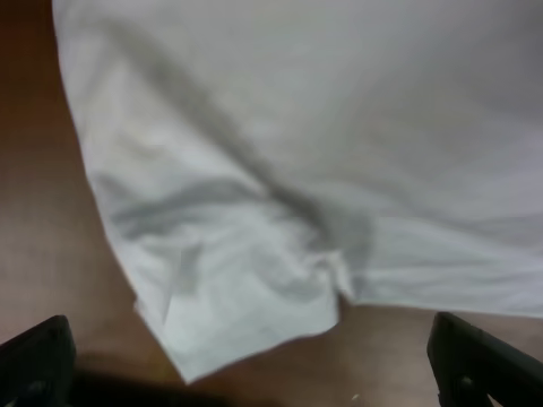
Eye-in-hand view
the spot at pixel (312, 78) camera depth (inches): 11
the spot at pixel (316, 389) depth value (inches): 13
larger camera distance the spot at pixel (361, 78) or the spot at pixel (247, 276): spot at pixel (247, 276)
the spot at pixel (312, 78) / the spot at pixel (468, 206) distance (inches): 6
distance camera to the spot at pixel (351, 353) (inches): 13
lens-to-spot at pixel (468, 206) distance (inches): 11
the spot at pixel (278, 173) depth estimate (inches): 11
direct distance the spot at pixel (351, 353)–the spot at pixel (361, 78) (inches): 9
